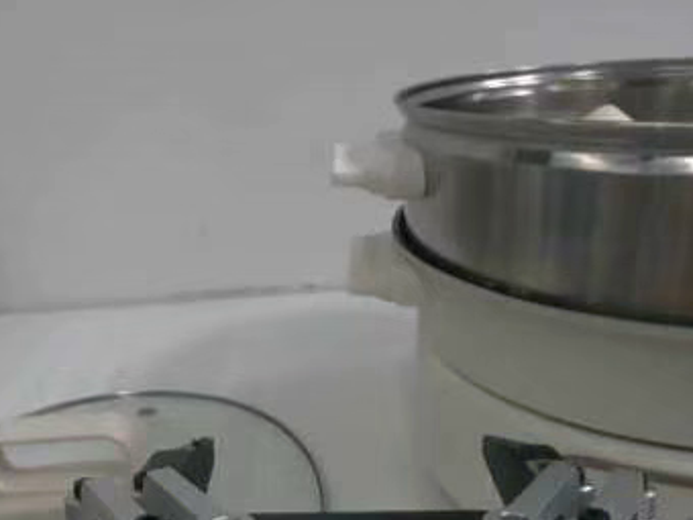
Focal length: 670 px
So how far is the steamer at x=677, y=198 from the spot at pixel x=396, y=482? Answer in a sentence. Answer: Taking depth into account, the steamer at x=677, y=198 and the spot at pixel x=396, y=482 are 24.0 cm apart.
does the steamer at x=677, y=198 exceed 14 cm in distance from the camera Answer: Yes
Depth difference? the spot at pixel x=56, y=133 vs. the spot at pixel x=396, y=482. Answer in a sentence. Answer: The depth offset of the spot at pixel x=56, y=133 relative to the spot at pixel x=396, y=482 is 22.5 cm.
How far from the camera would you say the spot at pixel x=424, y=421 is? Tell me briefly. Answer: The spot at pixel x=424, y=421 sits 38.6 cm from the camera.
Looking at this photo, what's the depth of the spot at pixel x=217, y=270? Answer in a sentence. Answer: The spot at pixel x=217, y=270 has a depth from the camera of 68.1 cm.
